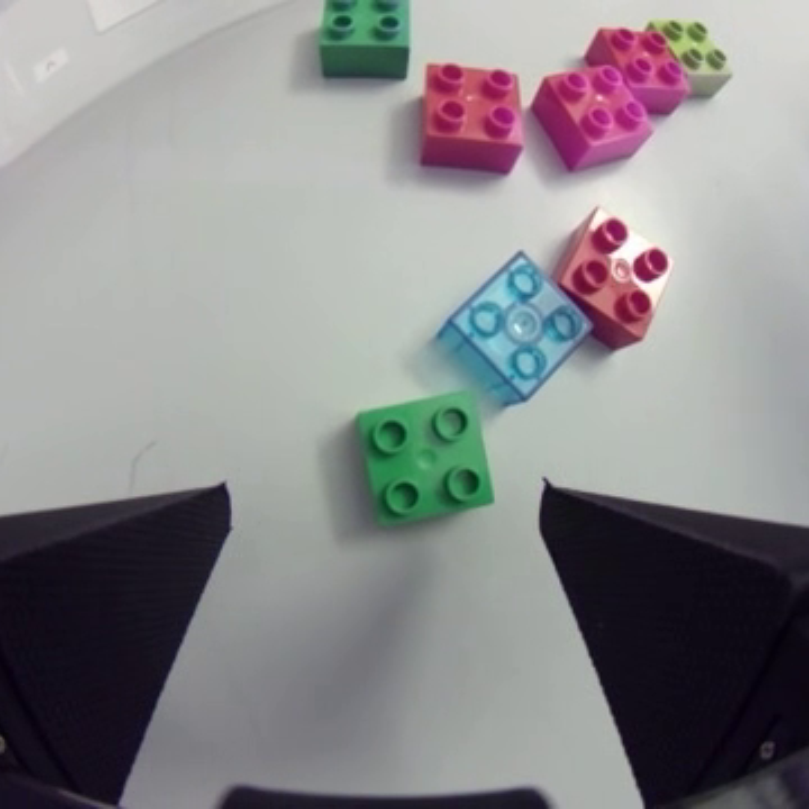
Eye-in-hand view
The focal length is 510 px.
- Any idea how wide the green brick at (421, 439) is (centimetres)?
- around 3.2 centimetres
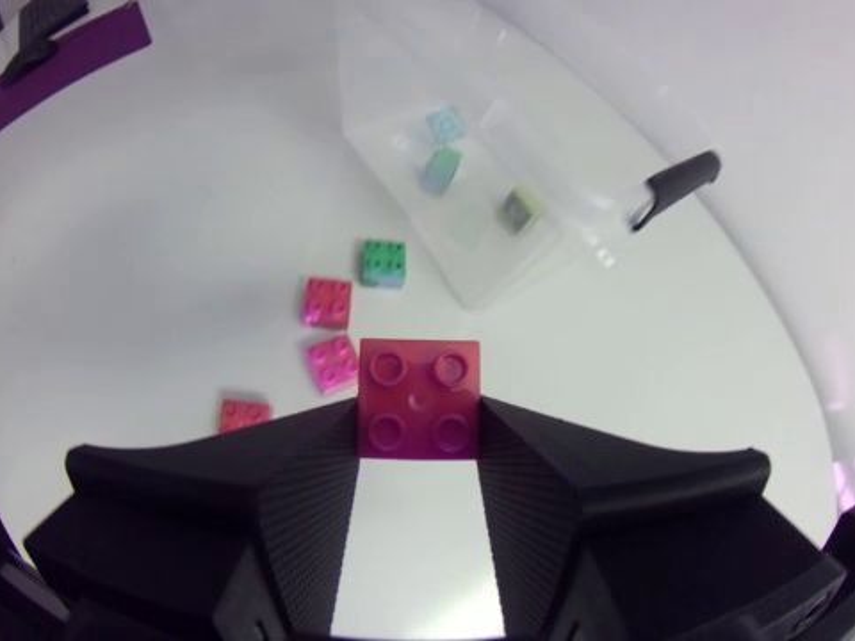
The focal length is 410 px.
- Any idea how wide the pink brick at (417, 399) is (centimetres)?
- around 3.0 centimetres
